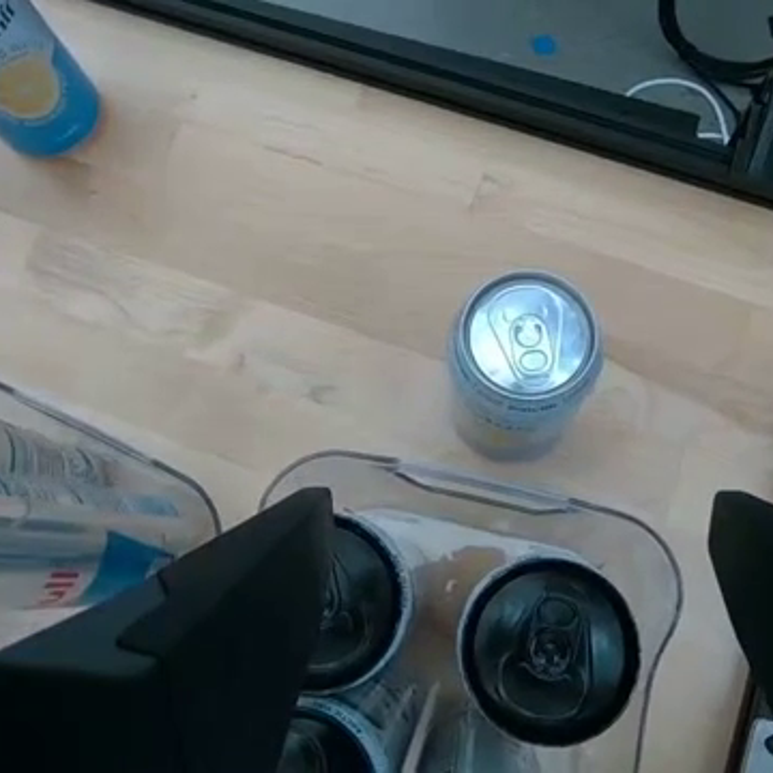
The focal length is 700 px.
Measured sideways from the fingers, the position of the black-topped soda can at [546, 630] is 15 mm right.
The approach depth from the fingertips to the black-topped soda can at [546, 630] is about 78 mm.
Looking through the camera, the silver can at [527, 357] is about 276 mm away.
For the arm to point straight at the black-topped soda can at [546, 630], its up/down shift in the gripper's own frame is 88 mm down.
